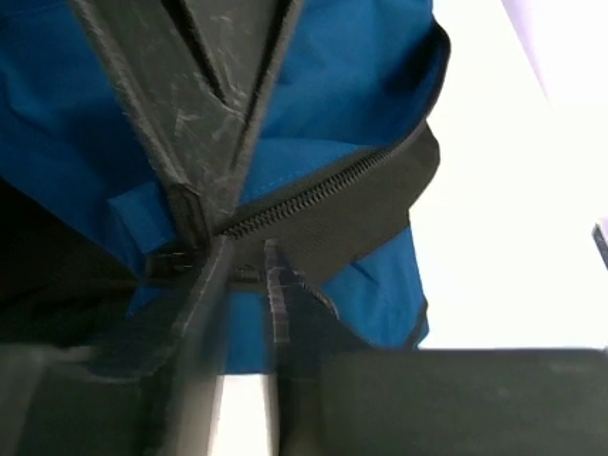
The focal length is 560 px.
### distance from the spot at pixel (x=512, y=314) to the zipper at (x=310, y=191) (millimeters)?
Straight line: 478 mm.

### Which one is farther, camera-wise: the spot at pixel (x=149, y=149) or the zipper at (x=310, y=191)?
Probably the zipper at (x=310, y=191).

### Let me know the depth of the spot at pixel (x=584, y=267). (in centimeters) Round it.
It's roughly 72 cm from the lens.

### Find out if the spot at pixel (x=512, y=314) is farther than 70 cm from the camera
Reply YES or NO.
NO

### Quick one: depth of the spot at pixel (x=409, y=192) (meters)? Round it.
Roughly 0.35 m from the viewpoint.

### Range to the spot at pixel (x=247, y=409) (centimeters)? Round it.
I'd estimate 36 cm.

